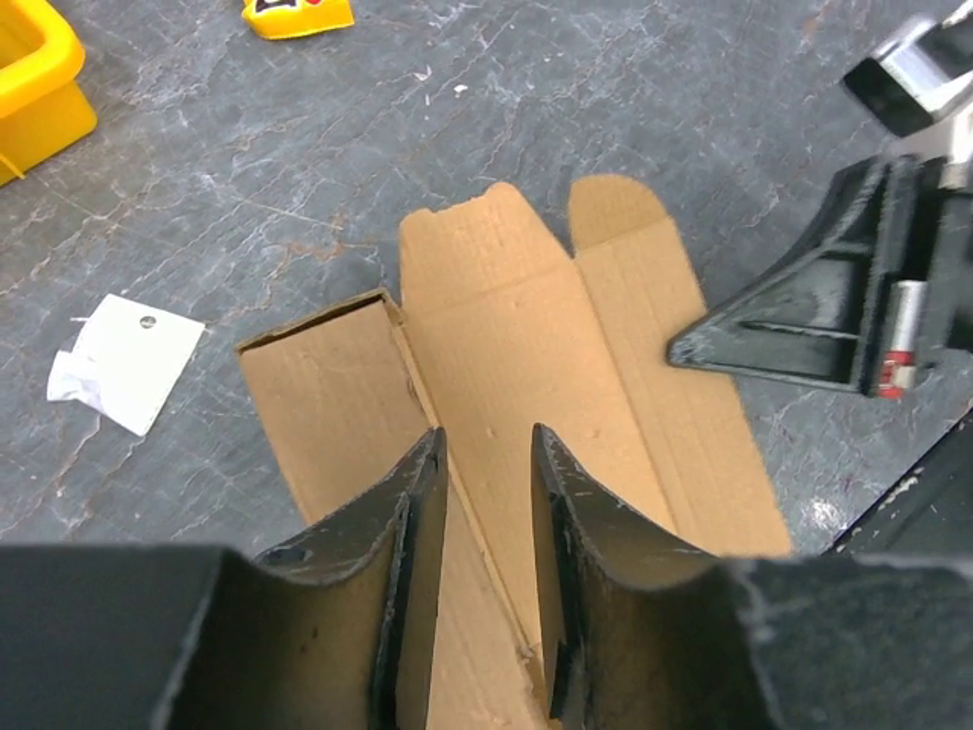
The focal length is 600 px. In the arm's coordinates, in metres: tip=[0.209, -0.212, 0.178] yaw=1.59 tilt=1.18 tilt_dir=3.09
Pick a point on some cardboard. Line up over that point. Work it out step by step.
Cardboard: at (511, 335)
Going straight down, the gripper lands at: (443, 501)
Error right in the image ≈ 0.026 m
Error up in the image ≈ 0.071 m
Image right, in the arm's axes = (cos(yaw), sin(yaw)) = (cos(1.59), sin(1.59)) = (-0.019, 1.000)
Image up, in the arm's axes = (-sin(yaw), cos(yaw)) = (-1.000, -0.019)
Move = error right * image right + error up * image up = 0.026 * (-0.019, 1.000) + 0.071 * (-1.000, -0.019) = (-0.071, 0.025) m
New position = tip + move = (0.209, -0.212) + (-0.071, 0.025) = (0.138, -0.187) m
Distance to move = sqrt((-0.071)^2 + 0.025^2) = 0.075 m
Lined up to begin with (within 0.02 m)? 0.075 >= 0.02, so no
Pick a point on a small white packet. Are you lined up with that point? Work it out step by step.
Small white packet: at (126, 361)
Going straight down, the gripper lands at: (443, 501)
Error right in the image ≈ -0.159 m
Error up in the image ≈ 0.066 m
Image right, in the arm's axes = (cos(yaw), sin(yaw)) = (cos(1.59), sin(1.59)) = (-0.019, 1.000)
Image up, in the arm's axes = (-sin(yaw), cos(yaw)) = (-1.000, -0.019)
Move = error right * image right + error up * image up = -0.159 * (-0.019, 1.000) + 0.066 * (-1.000, -0.019) = (-0.063, -0.160) m
New position = tip + move = (0.209, -0.212) + (-0.063, -0.160) = (0.146, -0.372) m
Distance to move = sqrt((-0.063)^2 + (-0.160)^2) = 0.172 m
Lined up (within 0.02 m)? 0.172 >= 0.02, so no
